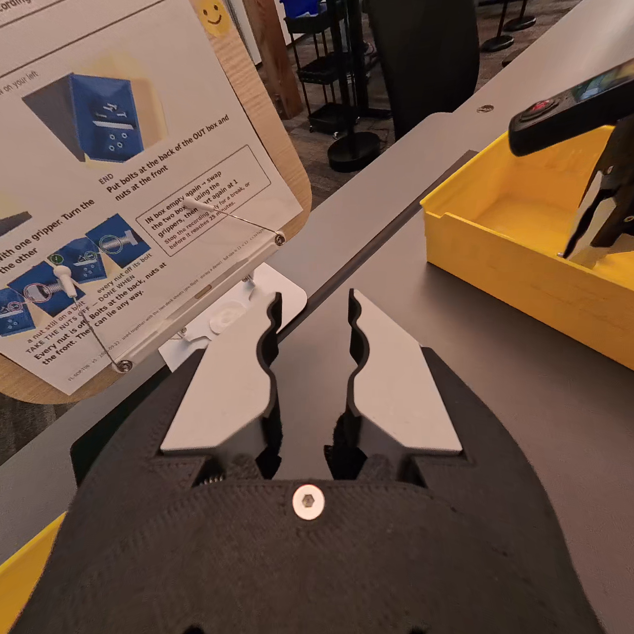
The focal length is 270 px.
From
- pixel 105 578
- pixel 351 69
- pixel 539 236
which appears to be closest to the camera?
pixel 105 578

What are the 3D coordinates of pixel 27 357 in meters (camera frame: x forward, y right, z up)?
(0.214, -0.232, -0.032)

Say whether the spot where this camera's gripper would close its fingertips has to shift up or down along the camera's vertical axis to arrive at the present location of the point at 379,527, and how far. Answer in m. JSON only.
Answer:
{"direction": "down", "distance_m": 0.051}

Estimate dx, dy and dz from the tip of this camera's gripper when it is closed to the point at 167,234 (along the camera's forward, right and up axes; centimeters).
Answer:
(9.0, -13.5, 6.0)

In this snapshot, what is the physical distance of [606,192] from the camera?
246 mm

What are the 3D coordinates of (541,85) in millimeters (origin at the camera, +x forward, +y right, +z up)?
(623, 526, 543)

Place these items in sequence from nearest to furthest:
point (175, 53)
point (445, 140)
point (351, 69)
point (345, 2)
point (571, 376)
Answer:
point (175, 53) → point (571, 376) → point (445, 140) → point (345, 2) → point (351, 69)

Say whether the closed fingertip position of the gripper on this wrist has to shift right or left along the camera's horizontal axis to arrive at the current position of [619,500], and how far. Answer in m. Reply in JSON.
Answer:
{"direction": "right", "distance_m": 0.248}

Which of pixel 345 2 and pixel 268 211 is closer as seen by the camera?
pixel 268 211

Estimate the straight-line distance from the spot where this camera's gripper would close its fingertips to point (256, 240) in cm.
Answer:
15.5

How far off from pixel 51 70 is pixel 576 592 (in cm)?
33.3

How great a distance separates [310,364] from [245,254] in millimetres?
163

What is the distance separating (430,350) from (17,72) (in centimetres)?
29.8

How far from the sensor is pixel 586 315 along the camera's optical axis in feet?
0.83

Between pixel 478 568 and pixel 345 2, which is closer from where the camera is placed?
pixel 478 568

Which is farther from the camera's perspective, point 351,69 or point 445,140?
point 351,69

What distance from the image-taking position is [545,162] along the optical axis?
0.36 meters

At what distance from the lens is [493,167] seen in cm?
36.8

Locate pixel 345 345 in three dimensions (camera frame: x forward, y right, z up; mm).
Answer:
(355, 38, -38)

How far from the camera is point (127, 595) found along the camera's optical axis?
1.57 inches

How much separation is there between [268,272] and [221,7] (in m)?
0.30

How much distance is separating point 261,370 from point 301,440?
9.88 inches

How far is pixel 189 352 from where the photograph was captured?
40.7cm

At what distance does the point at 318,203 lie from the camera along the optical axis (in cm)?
174.2

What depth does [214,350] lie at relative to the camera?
0.09 meters

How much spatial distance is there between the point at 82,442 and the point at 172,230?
348 millimetres

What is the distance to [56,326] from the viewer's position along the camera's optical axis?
0.22 m
